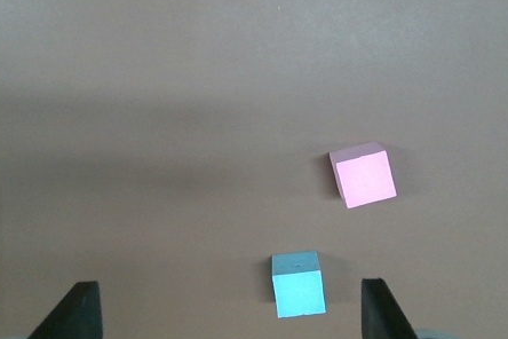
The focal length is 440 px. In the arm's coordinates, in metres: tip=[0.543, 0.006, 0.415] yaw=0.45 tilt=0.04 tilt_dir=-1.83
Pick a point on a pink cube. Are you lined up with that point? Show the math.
Pink cube: pixel (362, 167)
Going straight down, the gripper lands at: (257, 123)
Gap right in the image ≈ 0.125 m
Gap up in the image ≈ -0.047 m
Image right, in the arm's axes = (cos(yaw), sin(yaw)) = (cos(0.45), sin(0.45)) = (0.900, 0.435)
Image up, in the arm's axes = (-sin(yaw), cos(yaw)) = (-0.435, 0.900)
Move = gap right * image right + gap up * image up = 0.125 * (0.900, 0.435) + (-0.047) * (-0.435, 0.900) = (0.133, 0.012) m
Goal = tip + move = (0.543, 0.006) + (0.133, 0.012) = (0.676, 0.018) m
Distance to move = sqrt(0.133^2 + 0.012^2) = 0.134 m
Lined up (within 0.02 m)? 0.134 >= 0.02, so no
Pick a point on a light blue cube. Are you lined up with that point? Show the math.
Light blue cube: pixel (295, 270)
Going straight down, the gripper lands at: (257, 123)
Gap right in the image ≈ 0.046 m
Gap up in the image ≈ -0.185 m
Image right, in the arm's axes = (cos(yaw), sin(yaw)) = (cos(0.45), sin(0.45)) = (0.900, 0.435)
Image up, in the arm's axes = (-sin(yaw), cos(yaw)) = (-0.435, 0.900)
Move = gap right * image right + gap up * image up = 0.046 * (0.900, 0.435) + (-0.185) * (-0.435, 0.900) = (0.122, -0.146) m
Goal = tip + move = (0.543, 0.006) + (0.122, -0.146) = (0.665, -0.140) m
Distance to move = sqrt(0.122^2 + (-0.146)^2) = 0.190 m
Lined up (within 0.02 m)? 0.190 >= 0.02, so no
